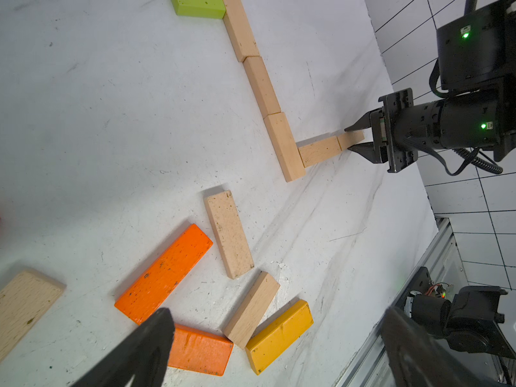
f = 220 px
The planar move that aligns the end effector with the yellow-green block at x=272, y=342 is 0 inches to the right and 7 inches down.
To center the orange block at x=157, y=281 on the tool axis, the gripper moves 4 inches to the left and 3 inches down.
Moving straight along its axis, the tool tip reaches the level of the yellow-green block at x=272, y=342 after 3 inches.
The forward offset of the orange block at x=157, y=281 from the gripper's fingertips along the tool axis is 3 inches.
